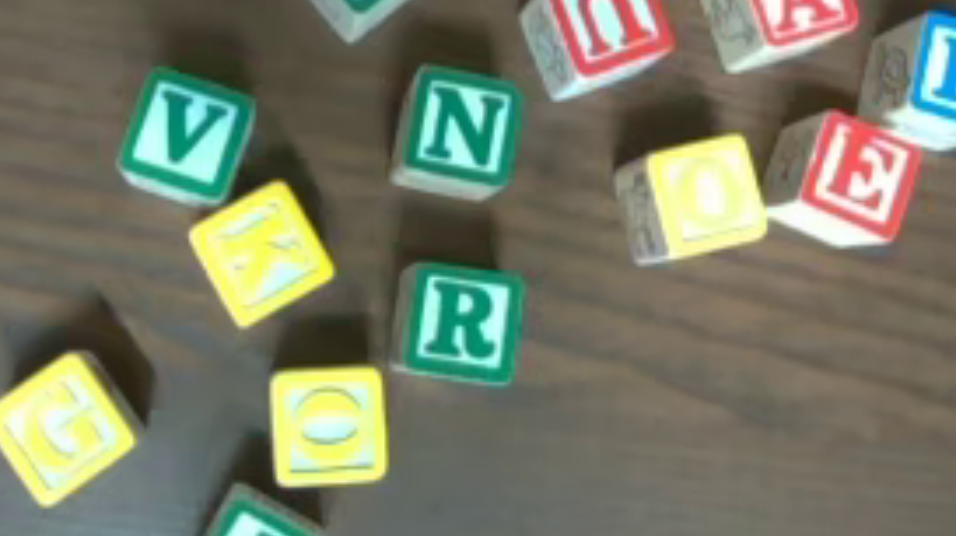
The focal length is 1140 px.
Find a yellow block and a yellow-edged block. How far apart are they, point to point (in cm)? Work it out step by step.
Yellow block: at (260, 250), depth ≈ 30.6 cm
Yellow-edged block: at (57, 422), depth ≈ 29.8 cm
Difference in the image plane ≈ 6.9 cm
Depth difference = 30.6 - 29.8 = 0.8 cm
Straight-line distance = √(difference in the image plane² + depth difference²) = √(6.9² + 0.8²) = 6.9 cm
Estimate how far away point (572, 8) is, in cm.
32.0
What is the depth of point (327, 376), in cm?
30.4
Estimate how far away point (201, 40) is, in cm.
34.2
